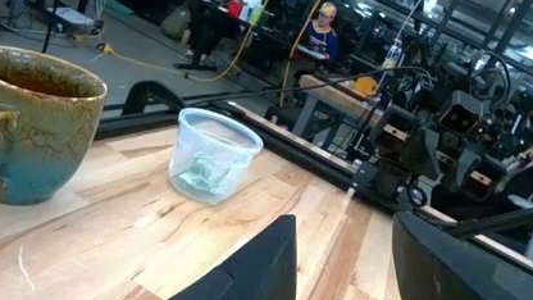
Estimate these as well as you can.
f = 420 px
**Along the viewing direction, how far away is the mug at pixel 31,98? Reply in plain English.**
Roughly 0.301 m.

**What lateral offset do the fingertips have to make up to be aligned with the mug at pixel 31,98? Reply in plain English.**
0.216 m to the left or so.

